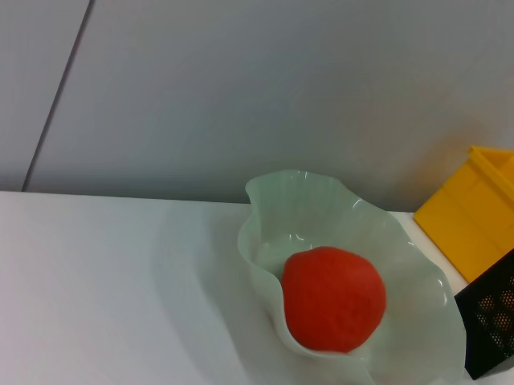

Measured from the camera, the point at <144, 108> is 36.2 cm away.
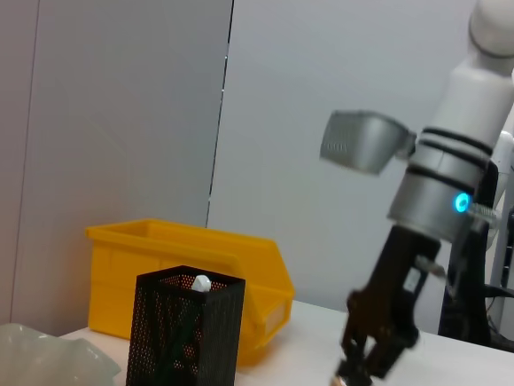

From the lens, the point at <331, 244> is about 88.5 cm away.
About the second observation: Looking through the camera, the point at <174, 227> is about 70.5 cm away.
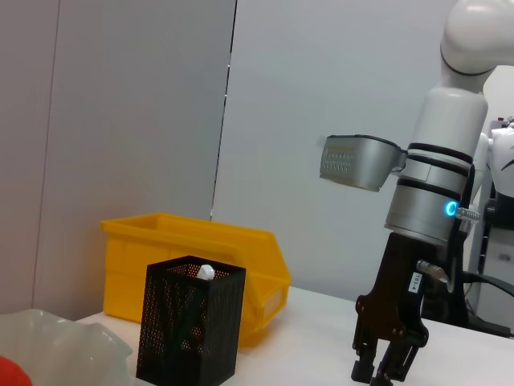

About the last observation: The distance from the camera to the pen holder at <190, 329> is 44.1 cm.
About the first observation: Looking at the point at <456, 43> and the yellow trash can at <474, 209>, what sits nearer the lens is the point at <456, 43>.
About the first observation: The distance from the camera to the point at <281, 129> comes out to 45.5 cm.
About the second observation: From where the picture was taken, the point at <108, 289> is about 59.8 cm away.
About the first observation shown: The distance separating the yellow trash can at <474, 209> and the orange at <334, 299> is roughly 30.2 cm.
